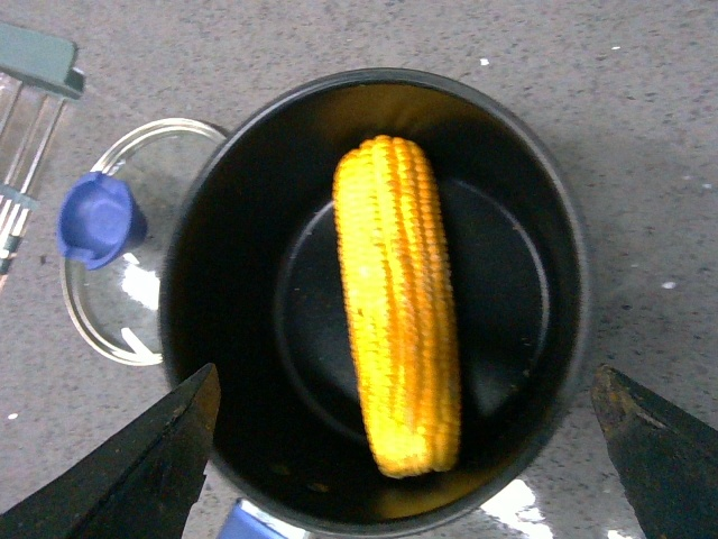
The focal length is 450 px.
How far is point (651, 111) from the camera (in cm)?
21.6
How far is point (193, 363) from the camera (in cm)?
20.9
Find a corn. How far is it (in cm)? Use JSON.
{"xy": [389, 229], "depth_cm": 20.0}
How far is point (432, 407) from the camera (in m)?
0.183
